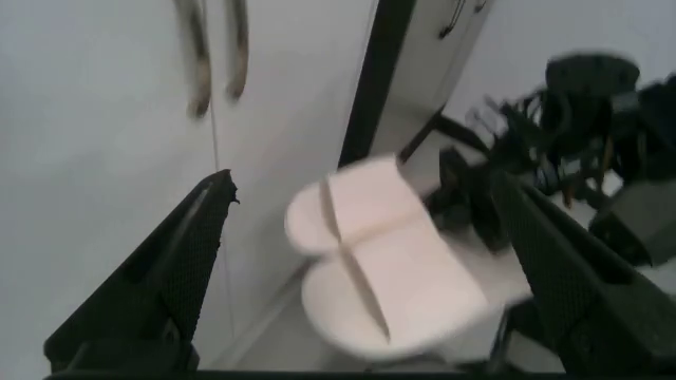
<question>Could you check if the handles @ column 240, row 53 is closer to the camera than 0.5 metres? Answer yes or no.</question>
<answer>yes</answer>
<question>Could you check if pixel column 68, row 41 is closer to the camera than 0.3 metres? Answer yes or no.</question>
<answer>yes</answer>
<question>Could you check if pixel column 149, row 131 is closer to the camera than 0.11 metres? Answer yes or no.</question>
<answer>no</answer>
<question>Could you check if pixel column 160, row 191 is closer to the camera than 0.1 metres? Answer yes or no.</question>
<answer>no</answer>
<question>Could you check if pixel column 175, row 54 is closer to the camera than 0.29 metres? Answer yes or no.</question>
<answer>yes</answer>
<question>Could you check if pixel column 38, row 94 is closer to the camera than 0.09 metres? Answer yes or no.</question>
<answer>no</answer>
